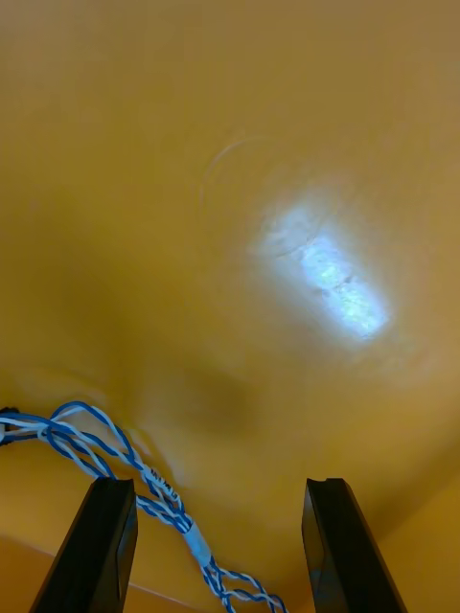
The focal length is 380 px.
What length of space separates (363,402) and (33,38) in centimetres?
13.8

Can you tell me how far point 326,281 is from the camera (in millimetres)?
112

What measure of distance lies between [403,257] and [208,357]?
0.219 ft

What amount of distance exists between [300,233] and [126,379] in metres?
0.065

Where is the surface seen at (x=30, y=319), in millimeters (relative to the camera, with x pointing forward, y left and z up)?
(97, 49, -3)

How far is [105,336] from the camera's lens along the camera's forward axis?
0.103 meters

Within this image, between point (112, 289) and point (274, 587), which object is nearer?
point (112, 289)

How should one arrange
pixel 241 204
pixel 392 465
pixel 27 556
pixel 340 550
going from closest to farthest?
pixel 340 550, pixel 241 204, pixel 27 556, pixel 392 465

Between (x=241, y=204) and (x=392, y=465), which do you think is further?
(x=392, y=465)

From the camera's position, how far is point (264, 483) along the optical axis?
0.451 ft

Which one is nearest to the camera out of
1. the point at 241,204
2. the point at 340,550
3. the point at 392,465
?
the point at 340,550

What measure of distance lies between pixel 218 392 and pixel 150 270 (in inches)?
1.75

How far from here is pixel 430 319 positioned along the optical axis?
0.414ft

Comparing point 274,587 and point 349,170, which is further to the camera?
point 274,587

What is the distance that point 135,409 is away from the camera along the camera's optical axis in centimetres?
11.4

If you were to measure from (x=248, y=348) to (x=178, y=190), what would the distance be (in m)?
0.050

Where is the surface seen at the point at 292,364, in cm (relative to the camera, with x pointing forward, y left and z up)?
(12.0, -2.2, -1.8)

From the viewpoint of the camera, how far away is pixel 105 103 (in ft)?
0.271

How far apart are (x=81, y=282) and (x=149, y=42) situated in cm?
5.7

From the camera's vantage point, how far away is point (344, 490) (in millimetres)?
94

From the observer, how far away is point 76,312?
99 mm

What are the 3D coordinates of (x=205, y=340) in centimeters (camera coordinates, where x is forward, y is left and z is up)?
(11.0, 0.5, -1.0)

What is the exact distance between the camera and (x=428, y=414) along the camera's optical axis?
0.470 feet
